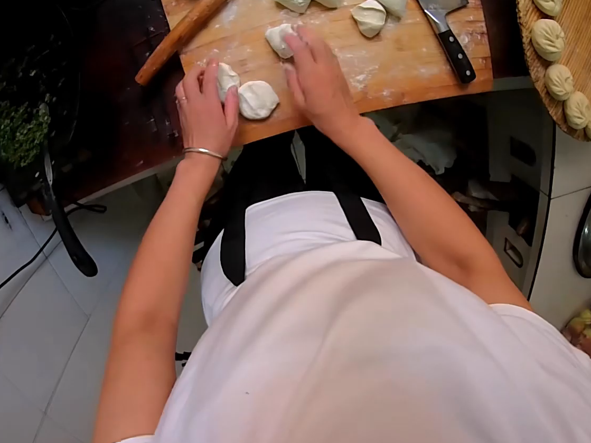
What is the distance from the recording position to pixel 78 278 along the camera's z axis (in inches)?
27.37

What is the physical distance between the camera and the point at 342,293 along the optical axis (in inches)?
9.20

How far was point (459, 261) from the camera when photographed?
32.0 cm

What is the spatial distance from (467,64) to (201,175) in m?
0.432

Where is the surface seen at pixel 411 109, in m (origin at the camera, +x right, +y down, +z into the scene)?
(0.464, -0.452, 1.189)

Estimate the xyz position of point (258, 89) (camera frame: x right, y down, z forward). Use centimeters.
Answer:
(-5.4, -19.5, 44.8)

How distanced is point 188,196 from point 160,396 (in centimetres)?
24.0

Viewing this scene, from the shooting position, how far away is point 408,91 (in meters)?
0.465

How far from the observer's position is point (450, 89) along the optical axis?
1.505ft

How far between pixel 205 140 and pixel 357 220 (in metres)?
0.220

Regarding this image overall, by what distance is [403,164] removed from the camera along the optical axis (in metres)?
0.369

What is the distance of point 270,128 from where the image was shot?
48.8 cm

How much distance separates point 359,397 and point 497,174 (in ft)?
3.352

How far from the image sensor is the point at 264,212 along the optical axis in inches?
16.08

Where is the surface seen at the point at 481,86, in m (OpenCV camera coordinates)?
(0.318, -0.236, 0.456)

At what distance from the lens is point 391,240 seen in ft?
1.201

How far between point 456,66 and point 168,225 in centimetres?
47.7

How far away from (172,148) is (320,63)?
0.303 meters
